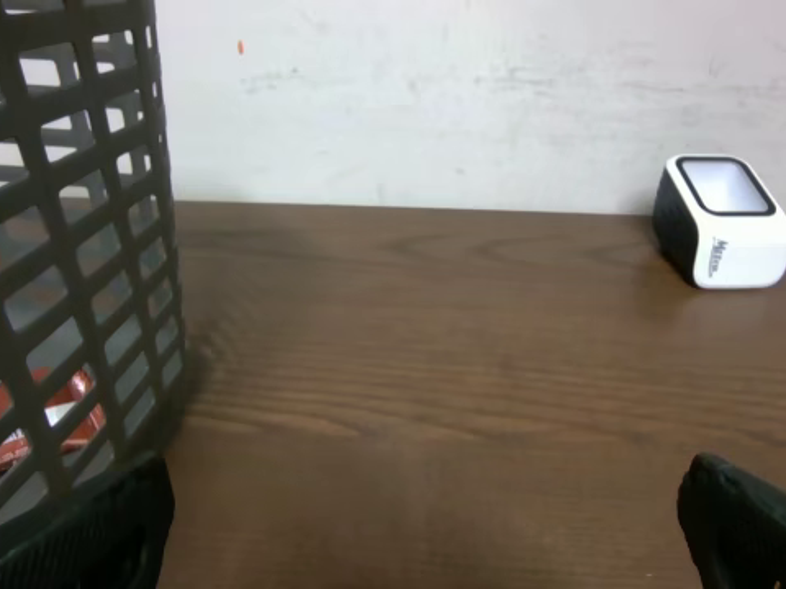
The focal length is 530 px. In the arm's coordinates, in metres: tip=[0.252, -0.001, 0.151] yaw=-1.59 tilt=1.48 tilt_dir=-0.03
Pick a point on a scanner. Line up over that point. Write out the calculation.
Scanner: pixel (724, 229)
Spot straight below the gripper: below the picture
Offset right in the picture: about 0.258 m
Offset up in the picture: about 0.346 m
Picture right, in the arm's axes = (cos(yaw), sin(yaw)) = (cos(-1.59), sin(-1.59)) = (-0.019, -1.000)
Picture up, in the arm's axes = (-sin(yaw), cos(yaw)) = (1.000, -0.019)
Move = offset right * picture right + offset up * picture up = 0.258 * (-0.019, -1.000) + 0.346 * (1.000, -0.019) = (0.341, -0.265) m
Target = tip + move = (0.252, -0.001) + (0.341, -0.265) = (0.593, -0.266) m
Length of the move = sqrt(0.341^2 + (-0.265)^2) = 0.432 m
Lined up already (within 0.02 m)? 0.432 >= 0.02, so no
